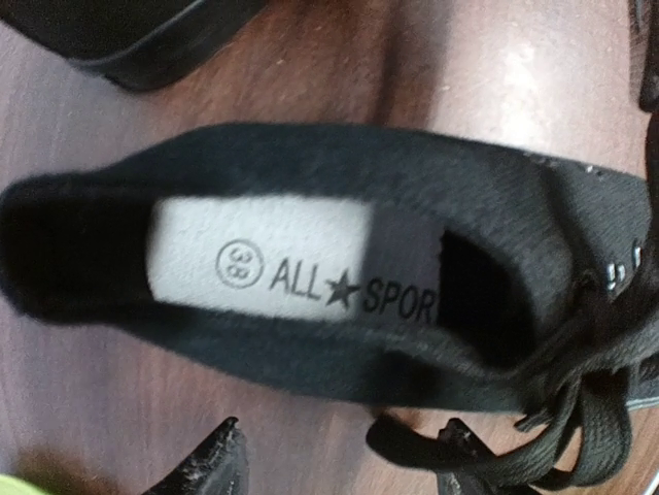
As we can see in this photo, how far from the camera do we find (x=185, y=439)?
0.386 feet

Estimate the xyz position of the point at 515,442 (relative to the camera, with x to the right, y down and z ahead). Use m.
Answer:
(0.077, 0.081, 0.124)

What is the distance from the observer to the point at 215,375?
114 mm

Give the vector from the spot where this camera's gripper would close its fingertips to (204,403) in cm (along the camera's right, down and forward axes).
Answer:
(-5.1, 0.1, 2.3)

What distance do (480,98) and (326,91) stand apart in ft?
0.174

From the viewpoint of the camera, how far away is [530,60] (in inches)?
4.08

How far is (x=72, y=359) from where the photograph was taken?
0.366 feet

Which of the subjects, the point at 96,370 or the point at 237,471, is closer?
the point at 237,471

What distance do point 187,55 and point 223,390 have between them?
0.377 ft

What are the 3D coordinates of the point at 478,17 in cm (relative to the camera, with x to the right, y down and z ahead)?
(5.2, -9.0, 10.1)

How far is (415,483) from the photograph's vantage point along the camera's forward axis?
12.4 centimetres

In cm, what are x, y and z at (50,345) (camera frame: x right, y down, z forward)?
(-12.3, 3.8, 11.0)

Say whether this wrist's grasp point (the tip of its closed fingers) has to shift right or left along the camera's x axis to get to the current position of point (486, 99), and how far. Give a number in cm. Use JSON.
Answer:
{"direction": "right", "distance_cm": 5.1}

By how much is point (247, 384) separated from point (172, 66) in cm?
11.0

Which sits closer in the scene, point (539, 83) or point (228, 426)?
point (228, 426)

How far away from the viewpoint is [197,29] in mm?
82

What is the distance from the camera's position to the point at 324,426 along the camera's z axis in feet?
0.388

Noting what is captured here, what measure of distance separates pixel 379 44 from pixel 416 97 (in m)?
0.022

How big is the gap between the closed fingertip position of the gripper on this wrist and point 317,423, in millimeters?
28

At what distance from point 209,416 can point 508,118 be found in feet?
0.508

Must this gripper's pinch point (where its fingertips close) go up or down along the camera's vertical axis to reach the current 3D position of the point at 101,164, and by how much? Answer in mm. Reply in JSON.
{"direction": "up", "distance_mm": 87}

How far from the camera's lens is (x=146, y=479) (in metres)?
0.120

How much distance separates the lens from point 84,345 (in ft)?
0.364
